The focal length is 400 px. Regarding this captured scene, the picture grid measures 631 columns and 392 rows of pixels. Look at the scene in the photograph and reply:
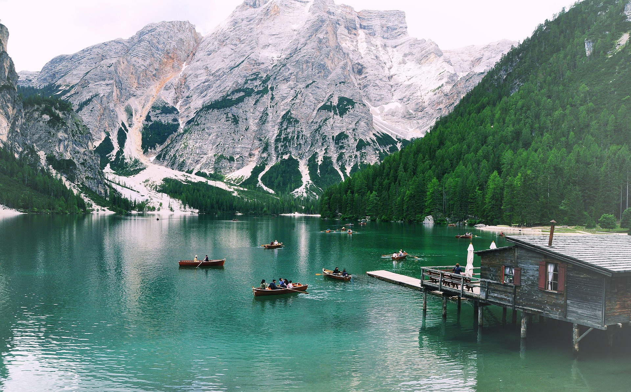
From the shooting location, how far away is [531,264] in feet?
120

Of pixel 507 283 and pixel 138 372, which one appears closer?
pixel 138 372

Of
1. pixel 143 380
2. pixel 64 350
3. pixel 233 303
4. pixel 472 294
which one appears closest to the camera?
pixel 143 380

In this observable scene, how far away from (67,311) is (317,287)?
33.8 metres

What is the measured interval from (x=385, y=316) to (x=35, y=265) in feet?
222

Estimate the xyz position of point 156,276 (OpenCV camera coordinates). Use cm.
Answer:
(-2807, 1425, 7112)

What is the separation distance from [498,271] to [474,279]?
10.3 ft

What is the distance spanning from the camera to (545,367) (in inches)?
1284

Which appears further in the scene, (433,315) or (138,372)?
(433,315)

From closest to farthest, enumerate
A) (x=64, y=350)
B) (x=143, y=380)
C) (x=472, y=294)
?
(x=143, y=380) → (x=64, y=350) → (x=472, y=294)

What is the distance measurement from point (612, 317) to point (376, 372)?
19.3 m

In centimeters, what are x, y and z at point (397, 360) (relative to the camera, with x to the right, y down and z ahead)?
(694, 1396, 3400)

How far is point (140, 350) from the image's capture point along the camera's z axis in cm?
3578

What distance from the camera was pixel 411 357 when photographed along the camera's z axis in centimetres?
3491

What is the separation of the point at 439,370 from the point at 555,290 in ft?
40.6

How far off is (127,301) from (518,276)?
47.0 metres

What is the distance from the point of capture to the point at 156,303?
173 ft

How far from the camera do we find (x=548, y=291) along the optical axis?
1371 inches

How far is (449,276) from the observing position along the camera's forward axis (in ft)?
149

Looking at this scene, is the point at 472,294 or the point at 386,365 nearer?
the point at 386,365

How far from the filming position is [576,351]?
114ft

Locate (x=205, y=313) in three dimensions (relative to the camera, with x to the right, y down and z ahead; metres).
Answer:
(-13.19, 14.15, 48.34)

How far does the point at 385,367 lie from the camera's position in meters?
32.5
